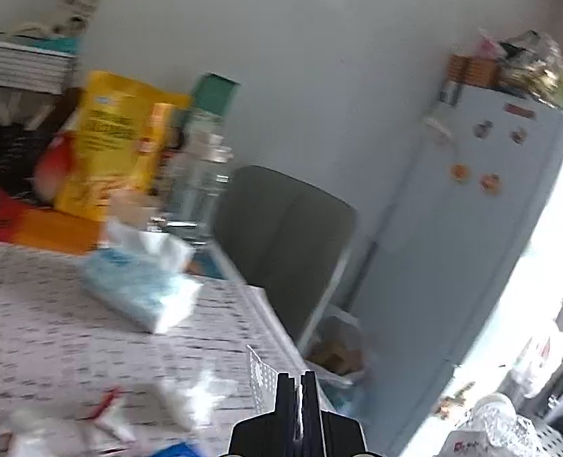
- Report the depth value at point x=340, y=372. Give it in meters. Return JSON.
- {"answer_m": 1.306}
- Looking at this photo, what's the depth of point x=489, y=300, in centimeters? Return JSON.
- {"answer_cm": 109.2}
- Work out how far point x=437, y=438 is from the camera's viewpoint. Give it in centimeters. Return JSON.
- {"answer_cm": 129.9}
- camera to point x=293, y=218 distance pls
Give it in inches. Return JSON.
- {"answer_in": 43.1}
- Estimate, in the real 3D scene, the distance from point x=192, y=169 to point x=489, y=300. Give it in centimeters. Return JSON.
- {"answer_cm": 89.9}
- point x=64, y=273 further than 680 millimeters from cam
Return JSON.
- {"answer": false}
